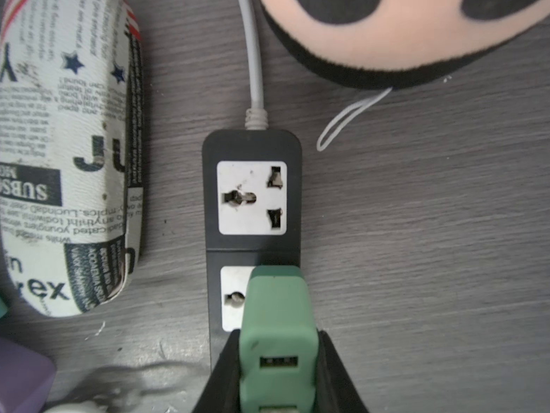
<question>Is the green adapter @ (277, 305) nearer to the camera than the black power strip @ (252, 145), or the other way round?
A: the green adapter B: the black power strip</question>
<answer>A</answer>
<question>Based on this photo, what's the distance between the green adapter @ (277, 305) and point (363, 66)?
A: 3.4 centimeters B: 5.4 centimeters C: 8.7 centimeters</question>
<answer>C</answer>
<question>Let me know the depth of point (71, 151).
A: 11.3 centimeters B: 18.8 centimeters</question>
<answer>A</answer>
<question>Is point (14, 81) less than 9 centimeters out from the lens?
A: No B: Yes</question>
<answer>A</answer>
